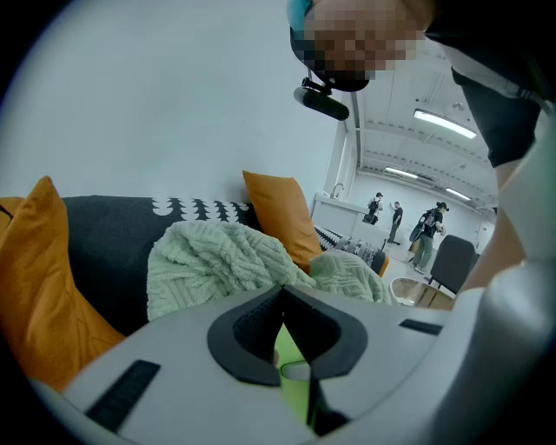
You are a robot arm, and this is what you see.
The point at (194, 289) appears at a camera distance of 0.18 metres.
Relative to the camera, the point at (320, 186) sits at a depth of 1.28 metres.
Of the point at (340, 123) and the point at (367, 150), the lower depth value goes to the point at (340, 123).
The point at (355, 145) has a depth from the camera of 3.19 metres.
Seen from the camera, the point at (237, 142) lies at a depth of 0.40 metres.
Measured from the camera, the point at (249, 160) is 0.47 metres away.
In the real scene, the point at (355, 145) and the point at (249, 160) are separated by 4.11 metres, point to point.
